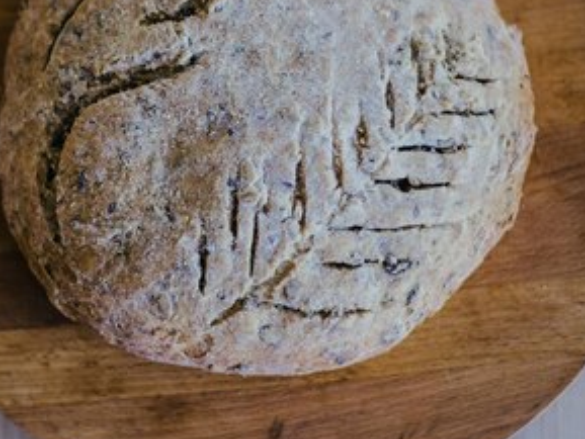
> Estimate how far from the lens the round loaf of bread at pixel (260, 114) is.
512 millimetres
